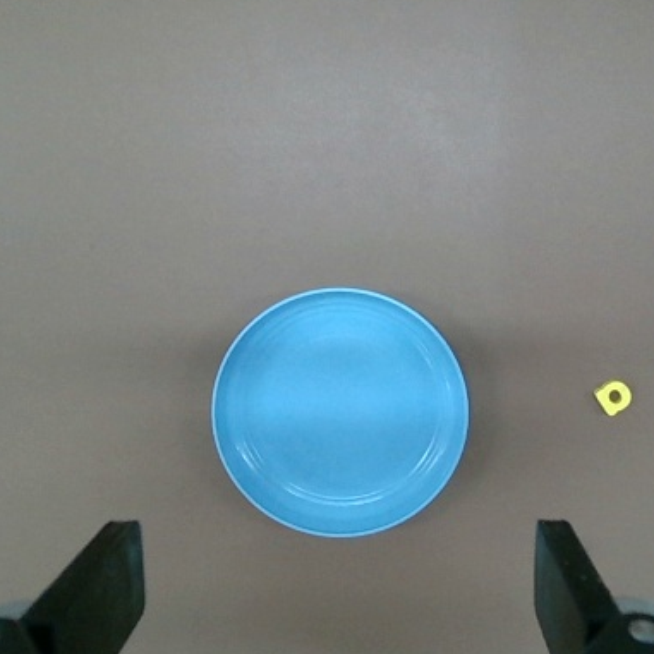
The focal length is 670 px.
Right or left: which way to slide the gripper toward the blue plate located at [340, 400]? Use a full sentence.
Relative to my fingers, the blue plate located at [340, 400] is on my left.
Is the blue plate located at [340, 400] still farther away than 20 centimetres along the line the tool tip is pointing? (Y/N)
Y
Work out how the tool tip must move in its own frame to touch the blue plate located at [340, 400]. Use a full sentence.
In the end effector's own frame, reaching the blue plate located at [340, 400] takes a move of 2.4 centimetres to the left, 6.4 centimetres down and 36.6 centimetres forward.
